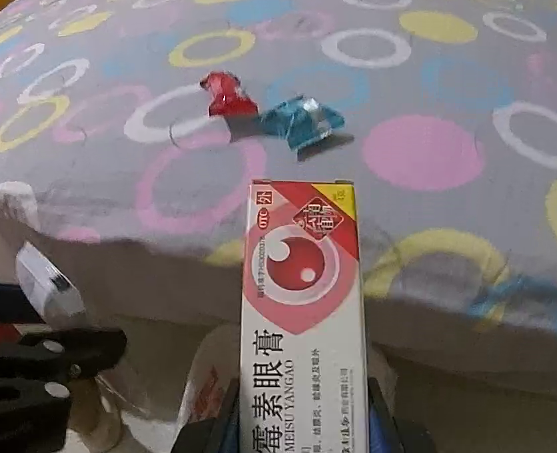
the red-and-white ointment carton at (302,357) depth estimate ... 10 centimeters
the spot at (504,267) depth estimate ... 25 centimeters
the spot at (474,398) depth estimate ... 59 centimeters
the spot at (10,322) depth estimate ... 15 centimeters
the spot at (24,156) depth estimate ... 38 centimeters
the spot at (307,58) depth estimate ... 44 centimeters
